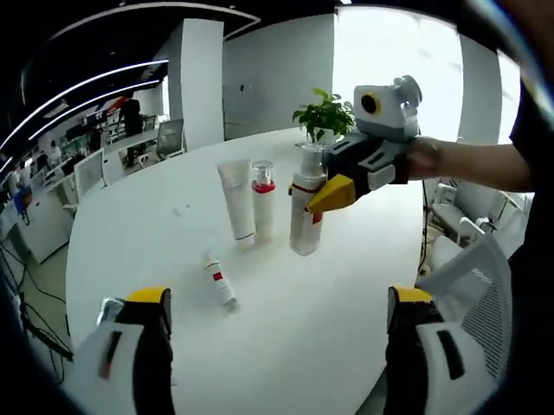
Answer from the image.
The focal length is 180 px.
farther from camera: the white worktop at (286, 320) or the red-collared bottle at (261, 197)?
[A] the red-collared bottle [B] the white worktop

A

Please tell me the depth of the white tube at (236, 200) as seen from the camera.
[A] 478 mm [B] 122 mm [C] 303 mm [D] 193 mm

C

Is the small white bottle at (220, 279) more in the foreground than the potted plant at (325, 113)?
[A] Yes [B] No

A

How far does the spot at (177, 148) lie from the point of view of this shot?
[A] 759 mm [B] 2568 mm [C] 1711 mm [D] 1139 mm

C

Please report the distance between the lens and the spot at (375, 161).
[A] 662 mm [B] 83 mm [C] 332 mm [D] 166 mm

D

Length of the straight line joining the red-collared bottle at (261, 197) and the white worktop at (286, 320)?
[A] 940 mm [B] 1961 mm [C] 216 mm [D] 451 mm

C

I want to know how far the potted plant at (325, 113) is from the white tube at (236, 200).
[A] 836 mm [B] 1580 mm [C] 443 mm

A

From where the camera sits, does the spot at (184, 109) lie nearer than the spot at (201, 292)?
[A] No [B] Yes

A

